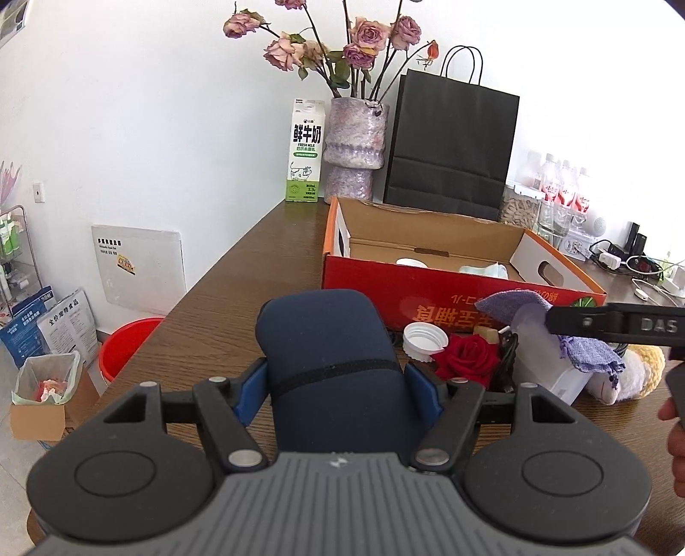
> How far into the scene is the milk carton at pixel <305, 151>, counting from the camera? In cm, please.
64.8 cm
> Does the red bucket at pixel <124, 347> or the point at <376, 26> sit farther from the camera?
the red bucket at pixel <124, 347>
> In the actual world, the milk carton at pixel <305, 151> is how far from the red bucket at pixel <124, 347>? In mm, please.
850 mm
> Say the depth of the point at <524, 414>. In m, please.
0.071 m
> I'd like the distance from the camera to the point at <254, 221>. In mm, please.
842 mm
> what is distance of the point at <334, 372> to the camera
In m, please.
0.126 m
